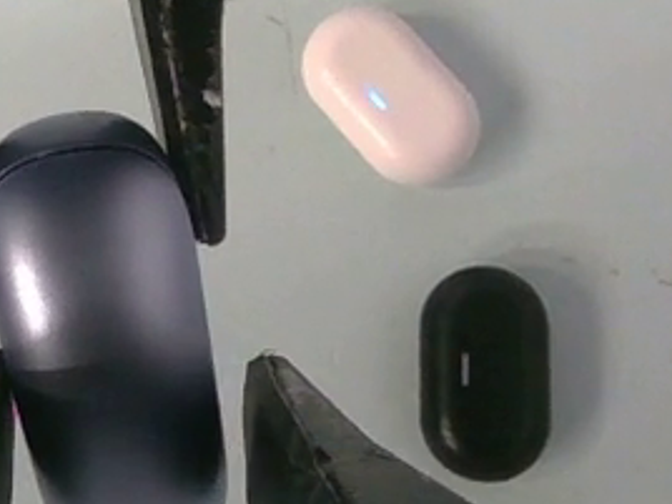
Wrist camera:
Q1. Which is nearer to the camera, would you say: pixel (x=171, y=221) or pixel (x=362, y=404)?
1: pixel (x=362, y=404)
2: pixel (x=171, y=221)
A1. 2

Q2. Please report the distance between the lens and pixel (x=397, y=289).
1: 26 centimetres
2: 37 centimetres
3: 54 centimetres
A2. 2

Q3. How far is pixel (x=387, y=51) from where the picture was taken?
1: 121 centimetres
2: 66 centimetres
3: 36 centimetres
A3. 3

Q4. From where this photo was taken, how far away is pixel (x=36, y=354)?
1: 13 centimetres
2: 8 centimetres
3: 28 centimetres
4: 19 centimetres
A4. 1

Q5. Roughly how far is pixel (x=387, y=51) from pixel (x=139, y=452) in the actual scene?
1: 15 centimetres
2: 25 centimetres
A5. 2

Q6. Estimate how far from the lens pixel (x=139, y=452) is.
1: 13 centimetres
2: 19 centimetres
A6. 1

